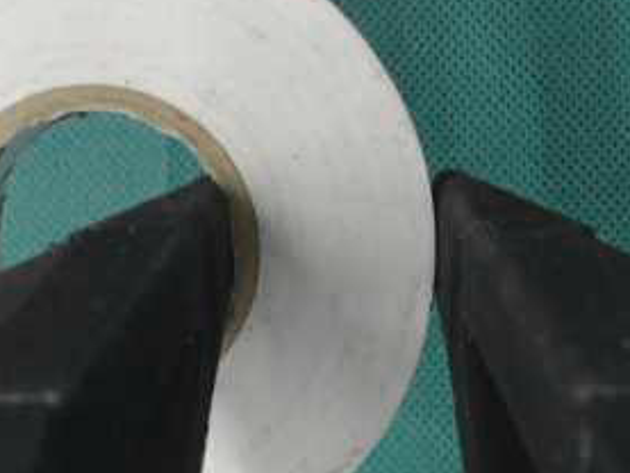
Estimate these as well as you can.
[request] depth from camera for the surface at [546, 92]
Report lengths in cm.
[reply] 22.4
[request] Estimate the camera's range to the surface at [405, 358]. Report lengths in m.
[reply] 0.161
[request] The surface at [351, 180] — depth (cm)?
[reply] 16.0
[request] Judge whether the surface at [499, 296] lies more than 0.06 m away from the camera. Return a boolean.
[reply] true
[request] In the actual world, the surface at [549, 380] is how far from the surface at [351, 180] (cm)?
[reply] 6.3
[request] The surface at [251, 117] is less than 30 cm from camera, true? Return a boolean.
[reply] true
